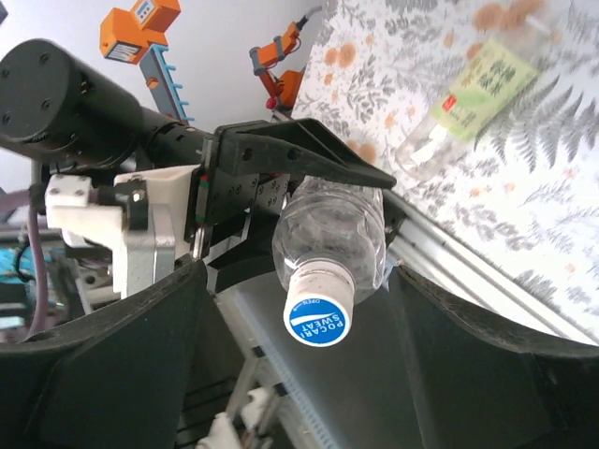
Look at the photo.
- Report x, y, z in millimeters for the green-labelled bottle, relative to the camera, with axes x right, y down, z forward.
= (191, -145, 396)
